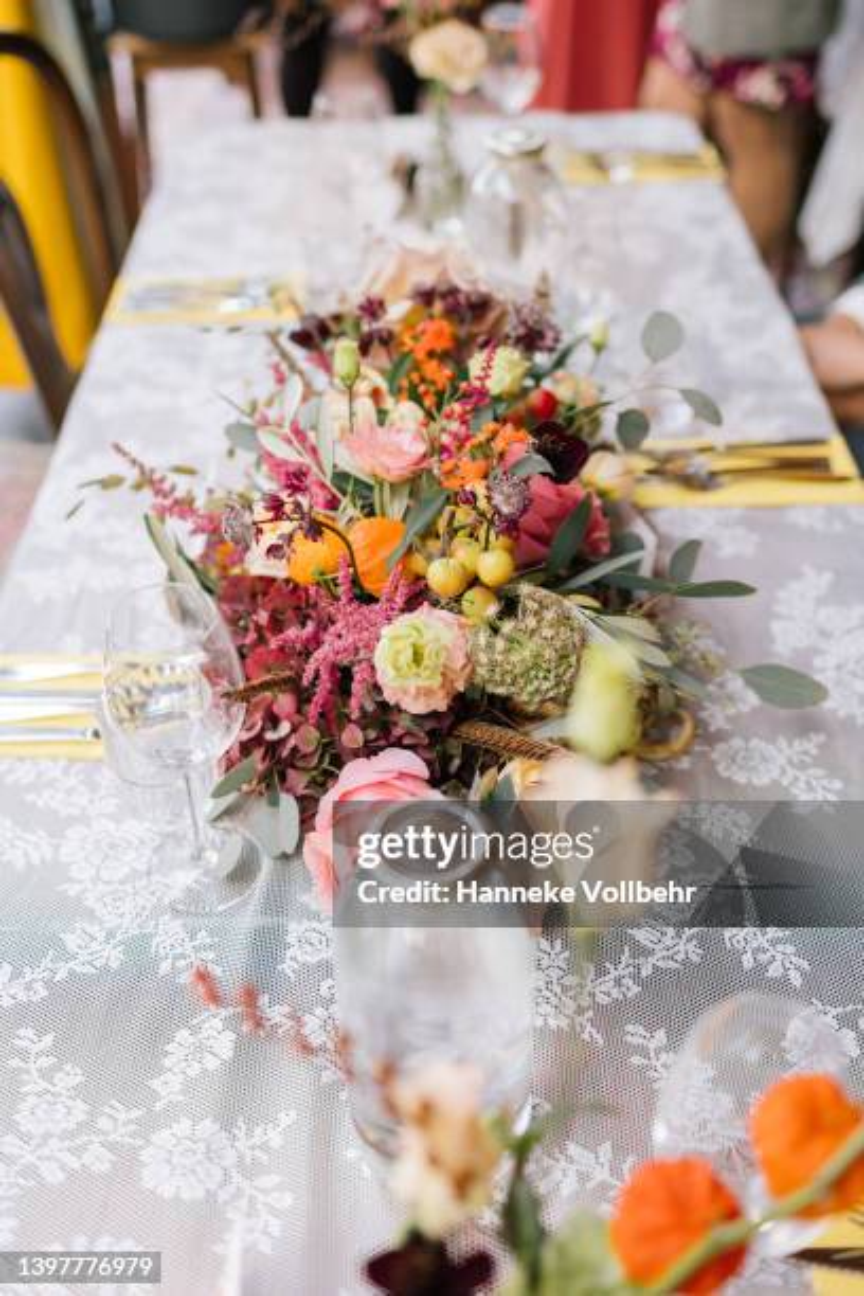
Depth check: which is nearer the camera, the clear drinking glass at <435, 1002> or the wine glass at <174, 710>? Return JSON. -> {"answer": "clear drinking glass"}
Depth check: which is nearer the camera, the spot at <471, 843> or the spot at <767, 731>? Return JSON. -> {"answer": "spot at <471, 843>"}
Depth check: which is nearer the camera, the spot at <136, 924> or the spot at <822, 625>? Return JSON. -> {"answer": "spot at <136, 924>"}
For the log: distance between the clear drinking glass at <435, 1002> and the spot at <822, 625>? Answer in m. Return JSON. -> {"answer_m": 0.56}
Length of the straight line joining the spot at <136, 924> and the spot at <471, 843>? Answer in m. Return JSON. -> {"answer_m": 0.25}
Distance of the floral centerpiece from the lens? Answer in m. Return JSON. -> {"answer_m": 1.24}
